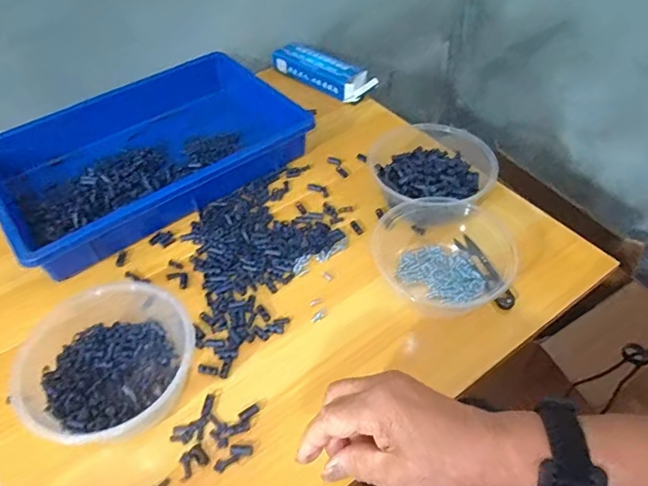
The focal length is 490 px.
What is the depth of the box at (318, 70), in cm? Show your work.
Endpoints: (277, 49), (367, 92)
True span ≈ 15.7 cm
Apparent span = √((367 − 277)² + (92 − 49)²) = 100 px
Depth = focal length × true span / apparent span = 490 × 15.7 / 100 = 76.9 cm
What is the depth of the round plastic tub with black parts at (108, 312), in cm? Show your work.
Endpoints: (13, 362), (192, 362)
True span ≈ 15.6 cm
Apparent span = 192 − 13 = 179 px
Depth = focal length × true span / apparent span = 490 × 15.6 / 179 = 42.7 cm
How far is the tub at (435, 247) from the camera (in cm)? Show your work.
Endpoints: (372, 254), (518, 255)
True span ≈ 15.1 cm
Apparent span = √((518 − 372)² + (255 − 254)²) = 146 px
Depth = focal length × true span / apparent span = 490 × 15.1 / 146 = 50.7 cm
